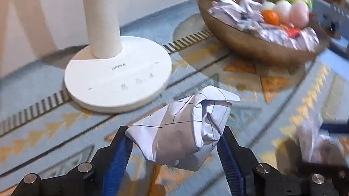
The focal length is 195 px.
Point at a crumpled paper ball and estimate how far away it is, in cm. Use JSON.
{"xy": [186, 128], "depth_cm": 10.0}
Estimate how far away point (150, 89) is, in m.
0.235
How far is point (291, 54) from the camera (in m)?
0.242
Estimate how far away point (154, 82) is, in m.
0.244
